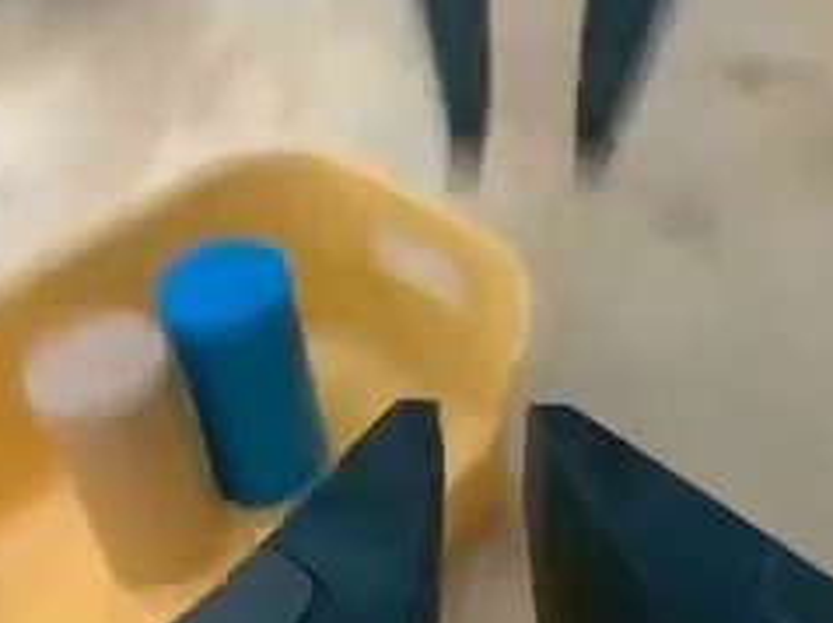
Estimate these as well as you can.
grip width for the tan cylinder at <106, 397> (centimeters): 2.8
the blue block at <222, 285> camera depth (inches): 9.8
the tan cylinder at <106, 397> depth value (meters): 0.228
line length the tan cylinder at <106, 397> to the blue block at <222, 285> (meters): 0.037
